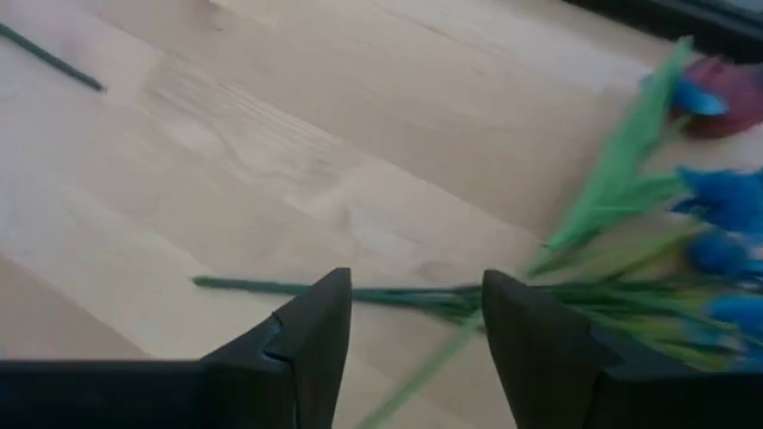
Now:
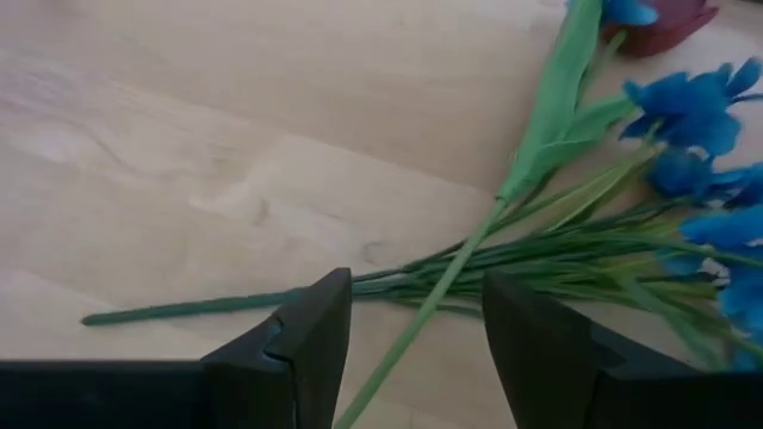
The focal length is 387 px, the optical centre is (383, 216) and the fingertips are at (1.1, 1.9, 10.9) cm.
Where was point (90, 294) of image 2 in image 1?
[199, 260]
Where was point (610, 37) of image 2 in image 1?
[677, 116]
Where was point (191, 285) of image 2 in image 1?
[278, 269]
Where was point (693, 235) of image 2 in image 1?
[720, 312]
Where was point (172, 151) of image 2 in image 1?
[277, 156]
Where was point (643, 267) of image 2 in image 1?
[664, 330]
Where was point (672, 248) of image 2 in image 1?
[699, 320]
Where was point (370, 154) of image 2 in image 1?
[440, 186]
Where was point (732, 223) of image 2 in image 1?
[758, 308]
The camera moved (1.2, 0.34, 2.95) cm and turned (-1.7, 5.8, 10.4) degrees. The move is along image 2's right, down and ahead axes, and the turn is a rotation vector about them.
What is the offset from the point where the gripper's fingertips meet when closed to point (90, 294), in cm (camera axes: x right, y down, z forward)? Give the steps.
In image 1: (199, 260)
Lens distortion: small
Corrected for the turn = (199, 260) rotated by (1.7, -5.8, -10.4) degrees = (160, 288)
Shift in x = 160 - 90 = 70 px
Pixels from centre = 160 - 383 = -223 px
Depth = (focal length * move right - pixels from centre * move ahead) / shift = (387 * 1.2 - (-223) * 2.95) / 70 = (464.4 - (-657.85)) / 70 = 1122.25 / 70 = 16.0 cm
Right of the camera ~ -12.3 cm
Down from the camera ~ 3.3 cm
Offset = (right, down, depth) - fingertips = (-12.3, 3.3, 16.0) - (1.1, 1.9, 10.9) = (-13.4, 1.4, 5.1) cm
Would closing now pinch that exact spot? no
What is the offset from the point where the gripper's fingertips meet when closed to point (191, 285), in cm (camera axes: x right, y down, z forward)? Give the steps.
In image 1: (278, 269)
Lens distortion: small
Corrected for the turn = (278, 269) rotated by (1.7, -5.8, -10.4) degrees = (246, 281)
Shift in x = 246 - 191 = 55 px
Pixels from centre = 246 - 383 = -137 px
Depth = (focal length * move right - pixels from centre * move ahead) / shift = (387 * 1.2 - (-137) * 2.95) / 55 = (464.4 - (-404.15)) / 55 = 868.55 / 55 = 15.8 cm
Right of the camera = (x - centre x) * depth / focal length = (191 - 383) * 15.8 / 387 = -7.8 cm
Down from the camera = (y - centre y) * depth / focal length = (285 - 216) * 15.8 / 387 = 2.8 cm
Offset = (right, down, depth) - fingertips = (-7.8, 2.8, 15.8) - (1.1, 1.9, 10.9) = (-8.9, 0.9, 4.9) cm
Would closing now pinch that exact spot? no
